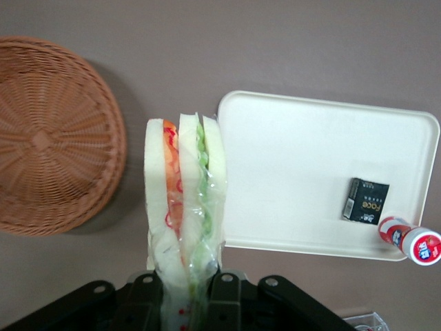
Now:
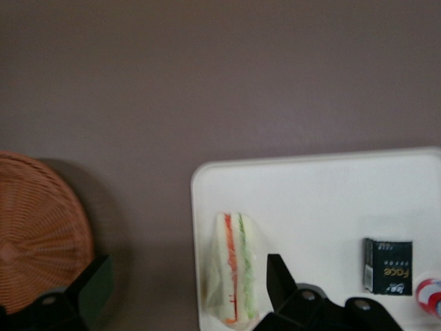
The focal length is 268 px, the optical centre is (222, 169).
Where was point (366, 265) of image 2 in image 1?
[348, 198]
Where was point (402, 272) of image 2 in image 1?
[376, 206]
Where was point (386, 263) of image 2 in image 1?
[365, 197]
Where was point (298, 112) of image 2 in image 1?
[324, 58]
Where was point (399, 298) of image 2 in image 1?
[367, 226]
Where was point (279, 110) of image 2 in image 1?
[308, 54]
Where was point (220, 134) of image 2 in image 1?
[251, 65]
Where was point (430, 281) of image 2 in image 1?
[392, 218]
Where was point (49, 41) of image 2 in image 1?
out of view
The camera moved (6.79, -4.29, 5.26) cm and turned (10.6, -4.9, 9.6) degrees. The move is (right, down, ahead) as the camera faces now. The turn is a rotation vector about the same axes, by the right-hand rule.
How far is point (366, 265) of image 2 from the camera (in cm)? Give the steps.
Match in image 1: (348, 198)
Lens distortion: small
Corrected for the turn = (348, 198) rotated by (-10.6, 4.9, -9.6) degrees = (389, 227)
Shift in y = 227 - 265 = -38 px
Pixels from centre = 227 - 169 = 58 px
Depth = (focal length * move down - pixels from centre * move ahead) / shift = (268 * (-4.29) - 58 * 5.26) / (-38) = (-1149.72 - 305.08) / (-38) = -1454.8 / (-38) = 38.3 cm
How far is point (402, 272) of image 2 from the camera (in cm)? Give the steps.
Match in image 1: (376, 206)
Lens distortion: small
Corrected for the turn = (376, 206) rotated by (-10.6, 4.9, -9.6) degrees = (423, 231)
Shift in y = 231 - 272 = -41 px
Pixels from centre = 231 - 169 = 62 px
Depth = (focal length * move down - pixels from centre * move ahead) / shift = (268 * (-4.29) - 62 * 5.26) / (-41) = (-1149.72 - 326.12) / (-41) = -1475.84 / (-41) = 36.0 cm
